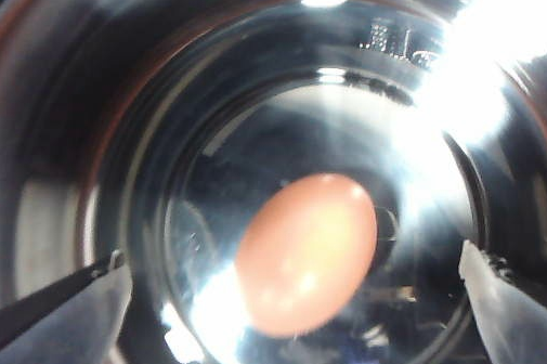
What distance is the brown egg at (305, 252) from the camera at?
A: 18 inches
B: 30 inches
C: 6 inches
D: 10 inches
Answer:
C
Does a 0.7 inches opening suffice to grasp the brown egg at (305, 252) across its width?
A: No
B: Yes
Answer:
A
